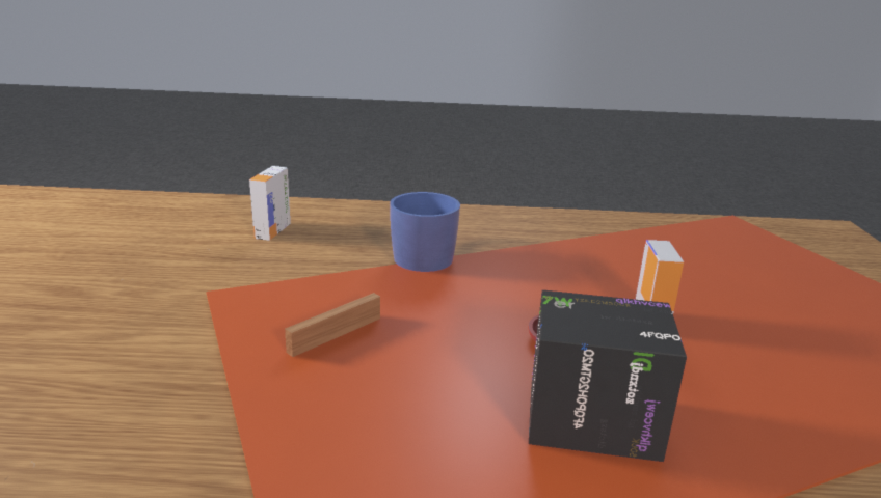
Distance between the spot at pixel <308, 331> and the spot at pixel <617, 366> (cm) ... 26.6
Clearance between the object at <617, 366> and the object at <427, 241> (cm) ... 21.7
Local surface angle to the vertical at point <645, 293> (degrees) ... 0
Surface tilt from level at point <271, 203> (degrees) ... 89
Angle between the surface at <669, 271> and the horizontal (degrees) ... 90
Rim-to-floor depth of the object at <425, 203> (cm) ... 6.3
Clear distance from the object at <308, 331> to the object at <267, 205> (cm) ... 22.2
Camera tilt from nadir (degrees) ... 66
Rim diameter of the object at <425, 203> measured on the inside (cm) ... 7.0
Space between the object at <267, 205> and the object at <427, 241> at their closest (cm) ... 15.0
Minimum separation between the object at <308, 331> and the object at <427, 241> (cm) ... 10.2
